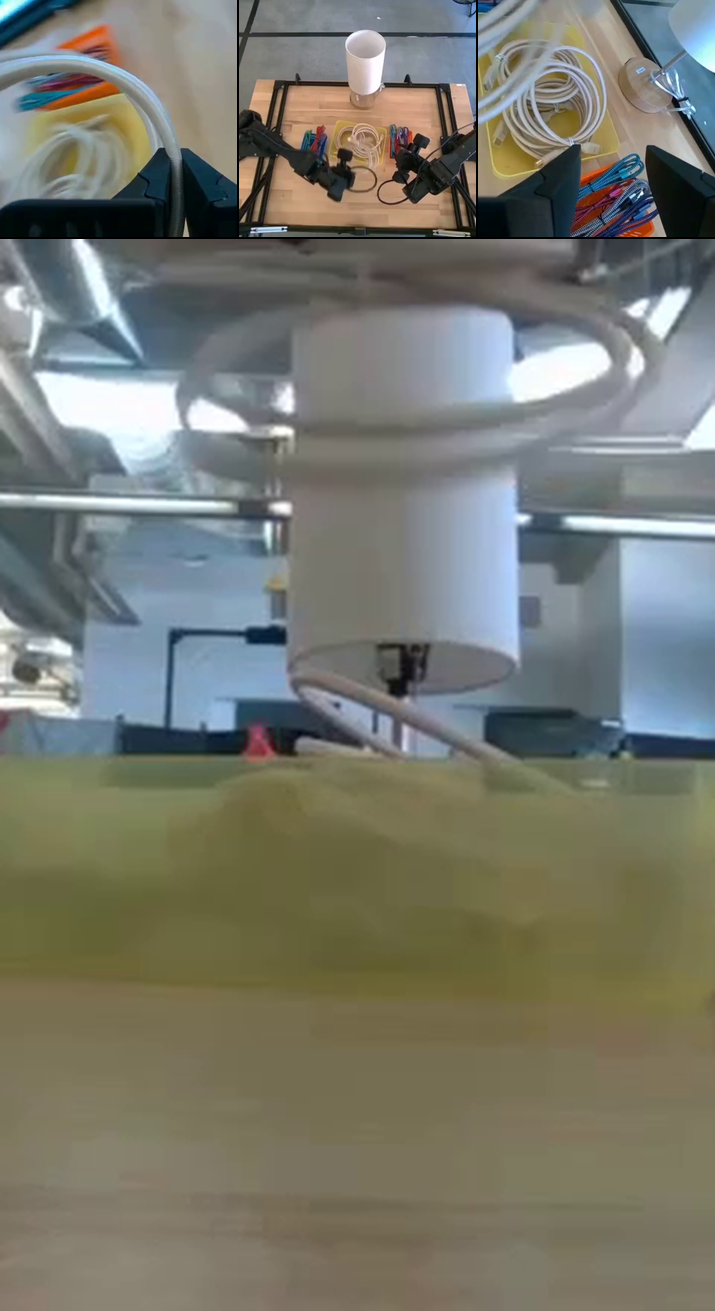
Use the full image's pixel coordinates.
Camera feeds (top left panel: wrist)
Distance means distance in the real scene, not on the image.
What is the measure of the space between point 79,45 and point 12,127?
0.782 ft

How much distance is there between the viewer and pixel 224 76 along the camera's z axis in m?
0.28

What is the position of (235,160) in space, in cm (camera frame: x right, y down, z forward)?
(14.2, 5.2, 23.9)

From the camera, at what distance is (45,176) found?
1.059 feet

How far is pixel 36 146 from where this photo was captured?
34.9cm

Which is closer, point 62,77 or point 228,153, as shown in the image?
point 228,153

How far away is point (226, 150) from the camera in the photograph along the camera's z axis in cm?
24.8

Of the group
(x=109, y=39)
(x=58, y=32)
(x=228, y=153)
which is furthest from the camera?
(x=58, y=32)

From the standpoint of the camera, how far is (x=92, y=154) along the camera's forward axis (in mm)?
283

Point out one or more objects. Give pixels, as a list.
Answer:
- white cable [137, 99]

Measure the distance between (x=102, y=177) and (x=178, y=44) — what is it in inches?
9.15

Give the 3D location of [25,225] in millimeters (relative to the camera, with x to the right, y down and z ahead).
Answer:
(-16, 19, 39)

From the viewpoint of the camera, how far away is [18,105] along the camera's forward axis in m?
0.37

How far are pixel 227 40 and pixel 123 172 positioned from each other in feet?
0.78

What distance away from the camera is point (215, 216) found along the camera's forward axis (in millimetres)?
51

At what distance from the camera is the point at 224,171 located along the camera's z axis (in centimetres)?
24.2

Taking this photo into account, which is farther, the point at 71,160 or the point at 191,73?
the point at 71,160

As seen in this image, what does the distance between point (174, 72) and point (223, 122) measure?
109 mm
